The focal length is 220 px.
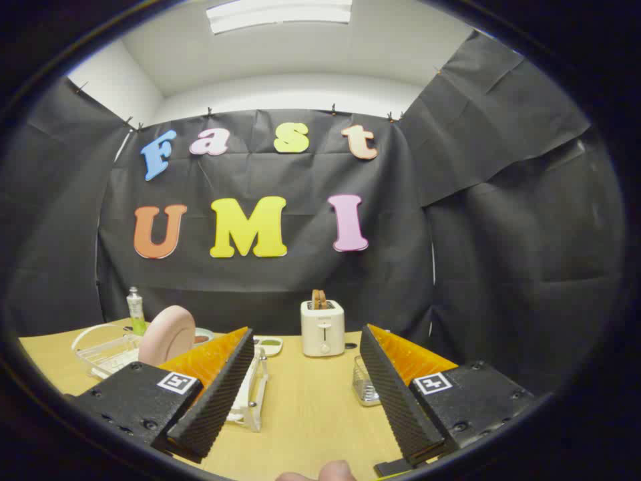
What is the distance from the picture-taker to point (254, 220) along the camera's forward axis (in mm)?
901

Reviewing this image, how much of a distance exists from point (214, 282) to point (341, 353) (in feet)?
2.00

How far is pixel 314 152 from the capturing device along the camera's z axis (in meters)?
1.01

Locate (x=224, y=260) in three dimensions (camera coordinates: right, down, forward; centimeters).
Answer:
(-40.6, 9.8, 84.7)

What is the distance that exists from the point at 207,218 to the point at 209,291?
0.37 metres

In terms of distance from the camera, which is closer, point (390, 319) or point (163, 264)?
point (163, 264)

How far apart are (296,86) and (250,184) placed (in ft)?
3.33

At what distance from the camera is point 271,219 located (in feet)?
3.01

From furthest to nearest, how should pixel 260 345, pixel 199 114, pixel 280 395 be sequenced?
pixel 199 114
pixel 260 345
pixel 280 395

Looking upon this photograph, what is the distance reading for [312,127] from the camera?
1.04m

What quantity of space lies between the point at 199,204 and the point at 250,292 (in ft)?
1.67

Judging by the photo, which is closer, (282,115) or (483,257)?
(483,257)

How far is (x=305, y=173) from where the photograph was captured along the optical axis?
38.79 inches

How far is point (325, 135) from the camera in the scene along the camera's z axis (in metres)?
1.05

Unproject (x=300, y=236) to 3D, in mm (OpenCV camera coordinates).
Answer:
(-88, -22, 932)

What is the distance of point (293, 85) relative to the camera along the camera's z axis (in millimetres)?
1141

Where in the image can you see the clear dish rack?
(107,354)

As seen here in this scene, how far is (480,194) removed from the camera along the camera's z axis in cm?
65.1
